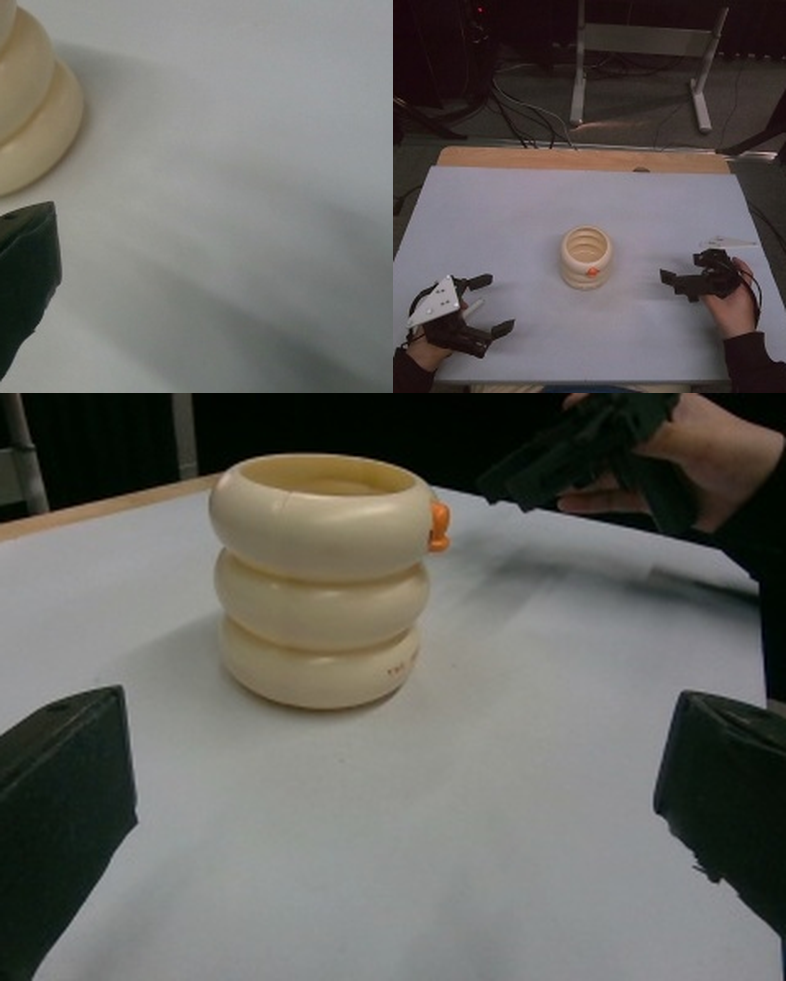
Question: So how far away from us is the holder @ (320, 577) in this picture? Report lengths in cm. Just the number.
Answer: 21.2

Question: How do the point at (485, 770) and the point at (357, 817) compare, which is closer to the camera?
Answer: point at (357, 817)

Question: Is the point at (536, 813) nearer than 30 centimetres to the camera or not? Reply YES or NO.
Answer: YES

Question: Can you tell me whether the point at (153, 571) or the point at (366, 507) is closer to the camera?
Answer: point at (366, 507)

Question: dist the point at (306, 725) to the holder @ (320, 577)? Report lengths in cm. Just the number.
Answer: 7.2

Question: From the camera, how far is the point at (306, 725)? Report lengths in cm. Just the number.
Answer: 24.7

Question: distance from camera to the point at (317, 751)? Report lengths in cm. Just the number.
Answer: 23.4

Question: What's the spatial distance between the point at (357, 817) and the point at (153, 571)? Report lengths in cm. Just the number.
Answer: 26.2

